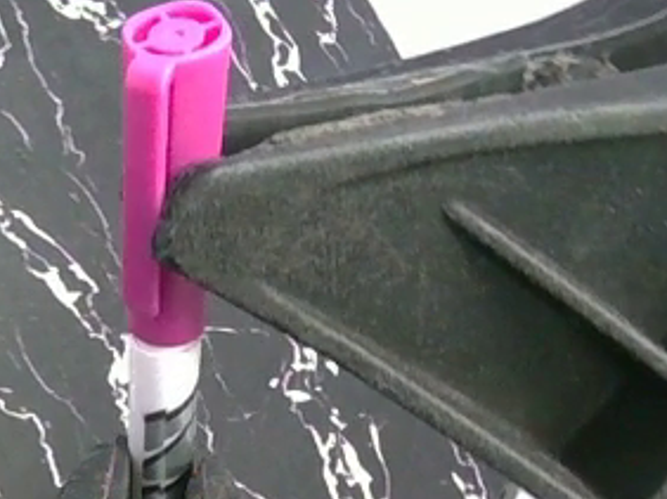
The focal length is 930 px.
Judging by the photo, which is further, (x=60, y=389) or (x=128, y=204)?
(x=60, y=389)

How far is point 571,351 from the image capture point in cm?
13.4

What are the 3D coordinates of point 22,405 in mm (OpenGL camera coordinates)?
(-106, -53, -305)

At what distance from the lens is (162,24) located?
11.0 centimetres

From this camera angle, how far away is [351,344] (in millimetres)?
120

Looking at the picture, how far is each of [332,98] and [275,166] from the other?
0.069ft

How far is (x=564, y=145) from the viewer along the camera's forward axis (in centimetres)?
12.2

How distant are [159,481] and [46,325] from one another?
0.675ft

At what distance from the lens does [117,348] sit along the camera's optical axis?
1.136ft

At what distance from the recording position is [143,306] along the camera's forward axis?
0.118 metres

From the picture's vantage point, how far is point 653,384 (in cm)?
13.7

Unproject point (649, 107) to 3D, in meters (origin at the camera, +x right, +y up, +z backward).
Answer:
(0.036, 0.016, -0.118)

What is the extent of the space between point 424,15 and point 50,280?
0.374 metres

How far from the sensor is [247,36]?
48.7 cm

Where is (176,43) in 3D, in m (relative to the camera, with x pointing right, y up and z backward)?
(-0.018, 0.023, -0.107)

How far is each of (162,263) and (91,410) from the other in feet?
0.766

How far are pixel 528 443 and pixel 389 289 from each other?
0.034m

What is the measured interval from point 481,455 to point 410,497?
34.6cm

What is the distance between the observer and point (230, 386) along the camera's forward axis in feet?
1.273

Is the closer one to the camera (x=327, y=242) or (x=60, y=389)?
(x=327, y=242)
